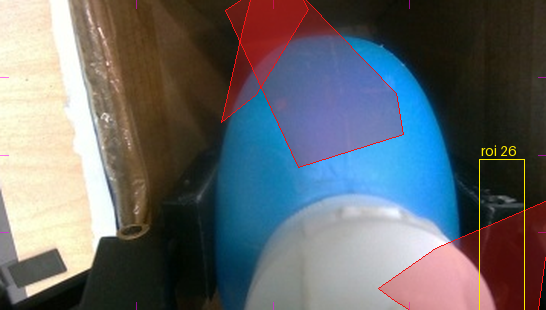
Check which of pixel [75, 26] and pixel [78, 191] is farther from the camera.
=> pixel [78, 191]
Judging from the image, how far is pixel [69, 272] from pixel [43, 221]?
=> 4.6 cm
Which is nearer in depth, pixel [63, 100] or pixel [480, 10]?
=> pixel [480, 10]
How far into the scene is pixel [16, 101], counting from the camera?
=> 26.9 cm
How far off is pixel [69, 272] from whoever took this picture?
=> 28.1 cm
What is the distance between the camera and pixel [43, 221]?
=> 27.9 cm
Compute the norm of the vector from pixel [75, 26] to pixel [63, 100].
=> 22.8 cm
